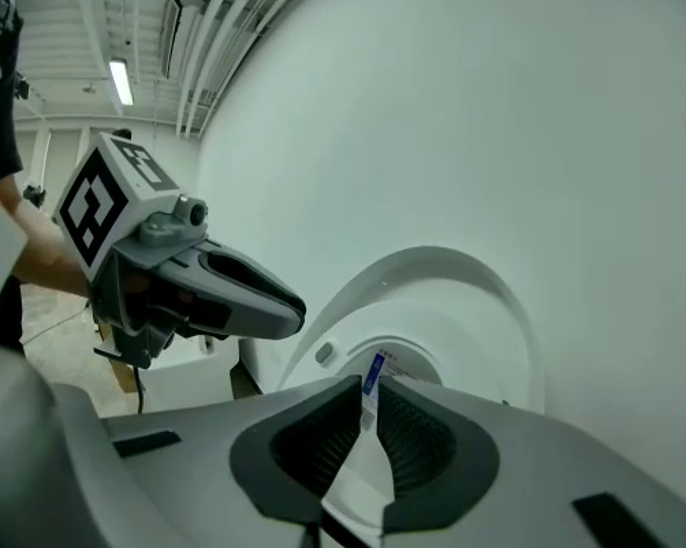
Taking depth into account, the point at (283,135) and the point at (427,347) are 90.6 cm apart.
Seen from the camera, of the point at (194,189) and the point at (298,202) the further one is the point at (194,189).
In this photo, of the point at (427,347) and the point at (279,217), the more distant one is the point at (279,217).
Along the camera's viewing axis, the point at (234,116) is 148.7 cm out.
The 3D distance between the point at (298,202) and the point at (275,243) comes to 19.9 cm.
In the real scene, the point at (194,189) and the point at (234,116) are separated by 247.8 cm, point to point.
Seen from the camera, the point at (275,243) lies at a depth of 76.6 cm.
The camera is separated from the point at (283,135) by 75.5 cm.
